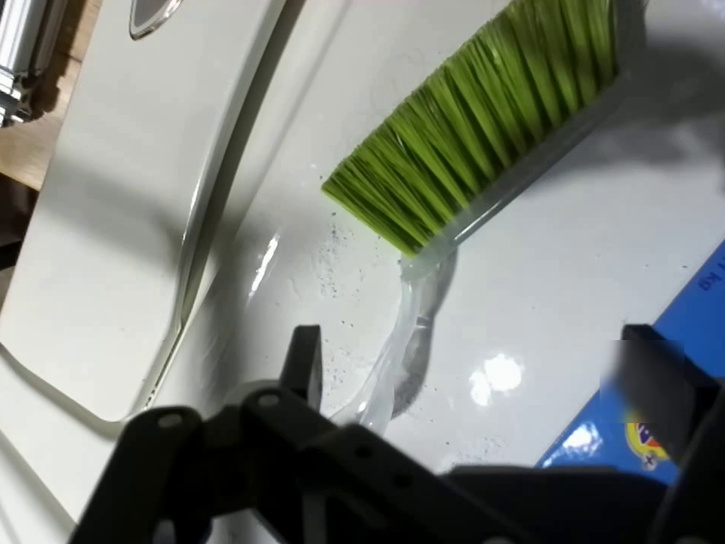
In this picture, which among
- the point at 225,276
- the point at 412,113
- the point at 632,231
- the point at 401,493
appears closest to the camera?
the point at 401,493

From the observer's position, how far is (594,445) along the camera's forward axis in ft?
1.00

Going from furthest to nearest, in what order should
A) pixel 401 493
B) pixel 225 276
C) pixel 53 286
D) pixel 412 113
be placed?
1. pixel 53 286
2. pixel 225 276
3. pixel 412 113
4. pixel 401 493

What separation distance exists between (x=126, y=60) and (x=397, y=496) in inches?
11.29

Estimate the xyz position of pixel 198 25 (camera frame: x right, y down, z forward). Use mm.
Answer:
(-79, -119, 269)

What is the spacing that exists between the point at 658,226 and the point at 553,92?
0.335 feet

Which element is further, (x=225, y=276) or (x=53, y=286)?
(x=53, y=286)

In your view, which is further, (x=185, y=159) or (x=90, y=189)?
(x=90, y=189)

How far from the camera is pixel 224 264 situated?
293 mm

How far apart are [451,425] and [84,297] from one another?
23.0cm

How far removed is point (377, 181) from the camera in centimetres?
23.3

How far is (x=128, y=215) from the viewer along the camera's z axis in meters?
0.31

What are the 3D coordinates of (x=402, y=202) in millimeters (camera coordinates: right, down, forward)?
(17, -30, 238)

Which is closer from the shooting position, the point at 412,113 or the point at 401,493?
the point at 401,493

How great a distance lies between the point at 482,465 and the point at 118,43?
0.31 m

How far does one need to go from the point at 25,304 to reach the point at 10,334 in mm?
29

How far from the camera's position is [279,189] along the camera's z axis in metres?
0.27

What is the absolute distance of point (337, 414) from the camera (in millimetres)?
316

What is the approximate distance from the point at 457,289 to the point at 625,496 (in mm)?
200

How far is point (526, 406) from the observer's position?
31.2cm

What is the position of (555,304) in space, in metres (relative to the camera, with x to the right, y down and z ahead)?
(0.101, 0.017, 0.288)

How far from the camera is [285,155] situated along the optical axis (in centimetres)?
26.3

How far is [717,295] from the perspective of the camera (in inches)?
10.56
